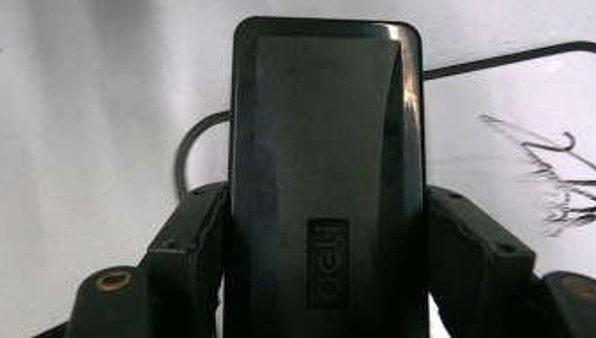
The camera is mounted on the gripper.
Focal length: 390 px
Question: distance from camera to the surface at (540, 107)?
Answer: Roughly 13.9 cm.

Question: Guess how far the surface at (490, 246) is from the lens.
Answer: About 6.4 cm from the camera.

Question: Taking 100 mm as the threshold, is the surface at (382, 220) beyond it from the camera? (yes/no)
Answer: No

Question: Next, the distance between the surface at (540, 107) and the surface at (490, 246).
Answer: It comes to 9.7 cm.

